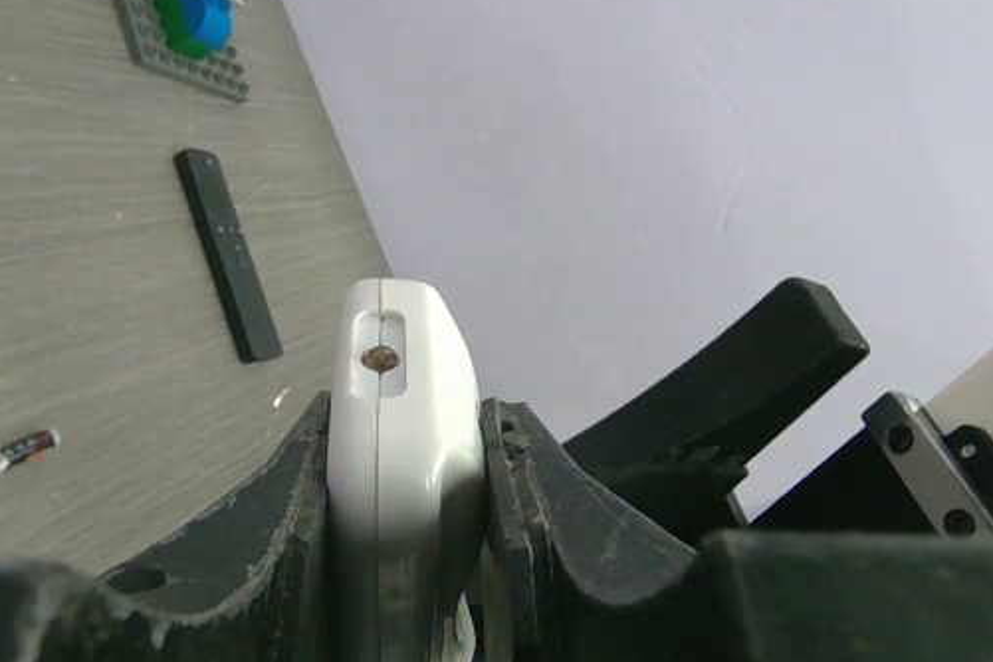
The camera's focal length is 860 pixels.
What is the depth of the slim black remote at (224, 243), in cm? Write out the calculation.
True size ≈ 15.0 cm
Edges: (192, 149), (263, 359)
Size in the image = √((263 - 192)² + (359 - 149)²) = 222 px
Distance from the camera = focal length · true size / size in the image = 860 · 15.0 / 222 = 58.1 cm
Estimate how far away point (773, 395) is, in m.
0.178
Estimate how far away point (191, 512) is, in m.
0.467
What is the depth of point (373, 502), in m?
0.102
